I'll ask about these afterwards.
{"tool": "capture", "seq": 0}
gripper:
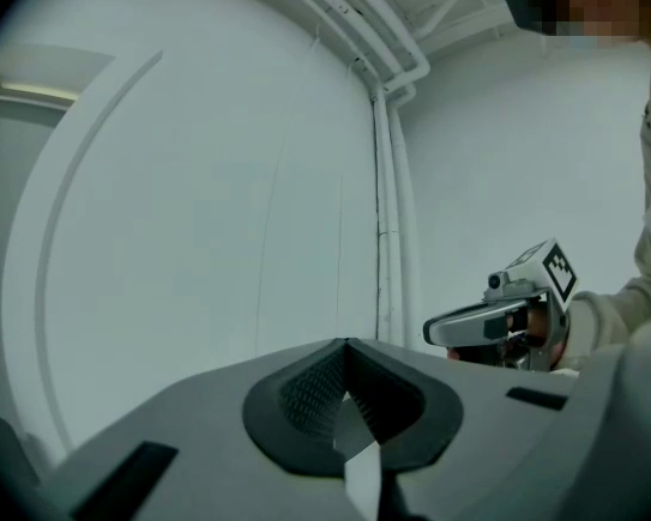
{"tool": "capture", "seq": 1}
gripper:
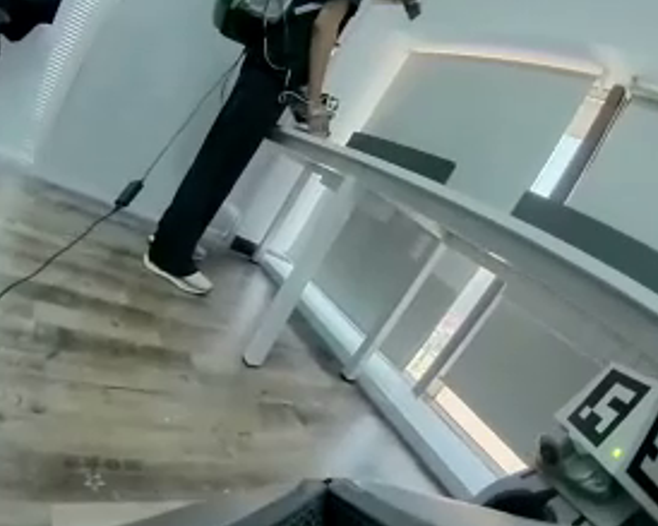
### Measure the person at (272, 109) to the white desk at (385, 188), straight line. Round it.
0.71m

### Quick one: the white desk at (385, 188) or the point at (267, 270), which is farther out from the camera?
The point at (267, 270)

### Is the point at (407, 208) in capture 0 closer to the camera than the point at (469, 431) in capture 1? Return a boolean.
True

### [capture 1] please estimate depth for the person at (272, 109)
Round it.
1.37m

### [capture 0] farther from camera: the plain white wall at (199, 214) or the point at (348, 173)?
The point at (348, 173)

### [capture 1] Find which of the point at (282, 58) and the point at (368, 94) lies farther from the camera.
The point at (368, 94)

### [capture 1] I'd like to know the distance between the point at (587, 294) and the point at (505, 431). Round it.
0.98m

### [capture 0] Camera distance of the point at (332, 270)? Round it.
0.61m

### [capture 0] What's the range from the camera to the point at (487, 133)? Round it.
0.72m

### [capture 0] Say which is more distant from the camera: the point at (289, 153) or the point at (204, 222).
The point at (289, 153)

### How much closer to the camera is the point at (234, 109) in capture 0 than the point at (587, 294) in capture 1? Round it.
0.11m

